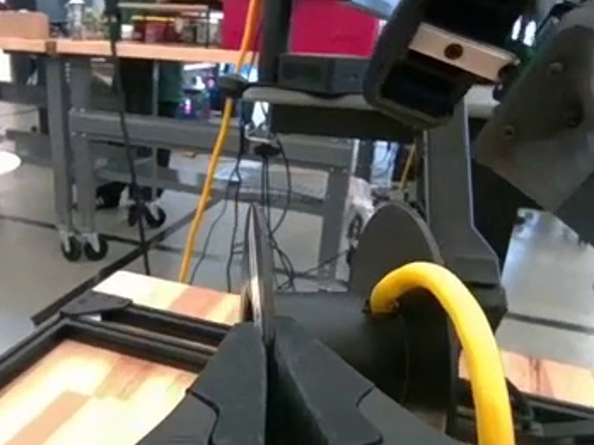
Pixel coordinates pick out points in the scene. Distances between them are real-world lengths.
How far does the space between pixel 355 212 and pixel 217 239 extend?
2.716ft

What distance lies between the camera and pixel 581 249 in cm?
330.3

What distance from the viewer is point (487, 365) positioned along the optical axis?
0.082m

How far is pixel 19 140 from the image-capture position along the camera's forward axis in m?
3.100

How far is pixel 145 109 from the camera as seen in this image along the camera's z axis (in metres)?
2.533

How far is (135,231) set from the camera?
9.352 ft

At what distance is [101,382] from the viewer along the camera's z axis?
1.649ft

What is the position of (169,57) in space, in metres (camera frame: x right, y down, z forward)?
(-0.494, -0.637, 2.112)

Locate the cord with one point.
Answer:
(475,336)

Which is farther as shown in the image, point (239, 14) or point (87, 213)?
point (87, 213)

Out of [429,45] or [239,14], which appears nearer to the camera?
[429,45]

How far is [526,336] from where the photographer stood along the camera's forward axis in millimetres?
2261

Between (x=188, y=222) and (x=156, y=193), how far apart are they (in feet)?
0.796

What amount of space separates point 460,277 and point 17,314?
192.0 cm

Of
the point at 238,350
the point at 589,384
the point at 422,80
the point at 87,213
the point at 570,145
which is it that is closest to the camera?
the point at 238,350

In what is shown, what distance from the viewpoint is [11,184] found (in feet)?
11.579

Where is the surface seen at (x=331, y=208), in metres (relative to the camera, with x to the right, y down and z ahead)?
(0.123, -0.050, 2.160)

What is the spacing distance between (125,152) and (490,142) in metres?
2.472
